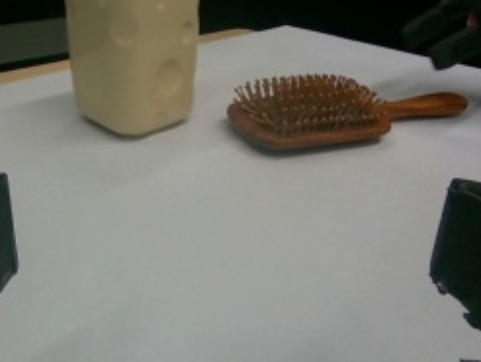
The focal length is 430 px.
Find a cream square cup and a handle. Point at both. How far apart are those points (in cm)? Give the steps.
Cream square cup: pixel (130, 8), depth: about 28.3 cm
Handle: pixel (435, 104), depth: about 39.0 cm
Difference across the image: about 27.2 cm
Depth difference = 39.0 - 28.3 = 10.7 cm
Distance = sqrt(difference across the image^2 + depth difference^2) = sqrt(27.2^2 + 10.7^2) = 29.2 cm
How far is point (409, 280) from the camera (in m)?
0.216
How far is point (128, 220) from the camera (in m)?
0.250
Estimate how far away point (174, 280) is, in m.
0.210
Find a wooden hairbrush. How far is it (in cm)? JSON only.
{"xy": [298, 112], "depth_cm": 33.3}
